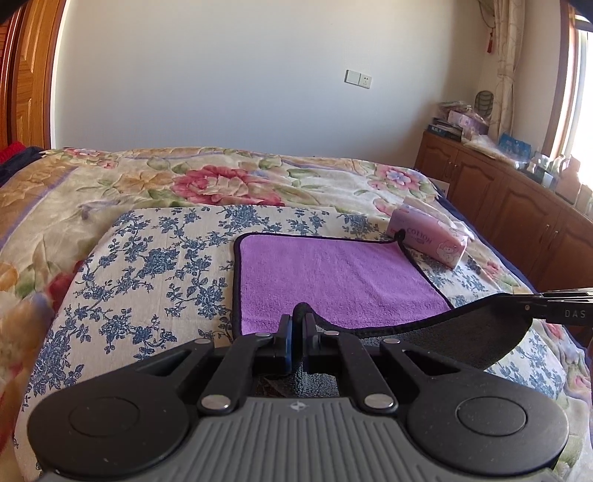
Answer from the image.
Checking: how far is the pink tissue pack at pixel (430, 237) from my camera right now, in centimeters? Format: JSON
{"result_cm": 46.7}
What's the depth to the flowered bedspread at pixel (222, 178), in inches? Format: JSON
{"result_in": 26.8}
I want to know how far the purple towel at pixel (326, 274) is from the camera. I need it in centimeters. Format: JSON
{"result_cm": 36.5}
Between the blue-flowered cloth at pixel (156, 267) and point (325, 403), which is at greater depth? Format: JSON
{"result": "blue-flowered cloth at pixel (156, 267)"}
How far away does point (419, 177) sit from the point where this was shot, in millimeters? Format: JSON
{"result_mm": 1003}
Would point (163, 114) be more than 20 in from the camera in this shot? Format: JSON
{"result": true}
